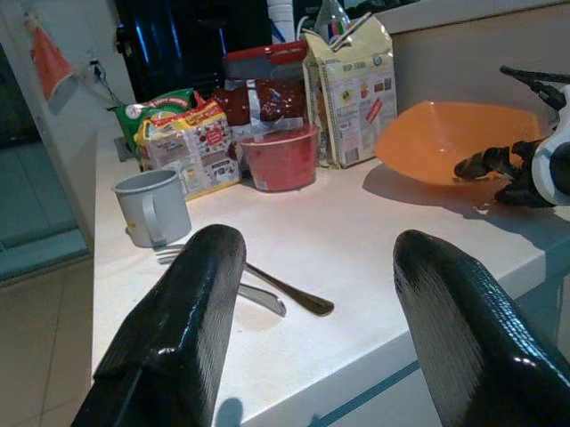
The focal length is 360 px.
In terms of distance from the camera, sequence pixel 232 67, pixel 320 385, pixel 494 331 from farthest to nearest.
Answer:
pixel 232 67, pixel 320 385, pixel 494 331

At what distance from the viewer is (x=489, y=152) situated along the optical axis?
0.36 metres

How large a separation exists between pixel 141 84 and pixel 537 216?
2.254 ft

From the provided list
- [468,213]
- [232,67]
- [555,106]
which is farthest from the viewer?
[232,67]

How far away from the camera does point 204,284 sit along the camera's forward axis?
70 mm

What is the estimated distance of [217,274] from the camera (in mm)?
76

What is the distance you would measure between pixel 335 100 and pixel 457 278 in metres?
0.53

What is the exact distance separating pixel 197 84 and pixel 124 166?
1.063ft

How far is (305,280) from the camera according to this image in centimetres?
33.0

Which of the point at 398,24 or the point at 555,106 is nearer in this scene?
the point at 555,106

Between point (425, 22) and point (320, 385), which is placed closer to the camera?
point (320, 385)

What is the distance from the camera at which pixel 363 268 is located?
13.17 inches

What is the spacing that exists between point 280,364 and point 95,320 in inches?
7.25

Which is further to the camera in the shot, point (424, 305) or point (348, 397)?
point (348, 397)

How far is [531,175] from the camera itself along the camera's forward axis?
0.32m

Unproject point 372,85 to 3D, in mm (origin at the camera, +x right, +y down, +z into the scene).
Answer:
(139, -207, 587)

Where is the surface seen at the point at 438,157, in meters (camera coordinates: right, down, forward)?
(0.210, -0.078, 0.501)

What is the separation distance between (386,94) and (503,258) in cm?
37.7

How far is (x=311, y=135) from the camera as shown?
1.761ft

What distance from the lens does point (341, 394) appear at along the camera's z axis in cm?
24.2

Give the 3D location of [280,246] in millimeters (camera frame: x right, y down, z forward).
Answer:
(-7, 38, 397)

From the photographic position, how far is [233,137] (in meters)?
0.61
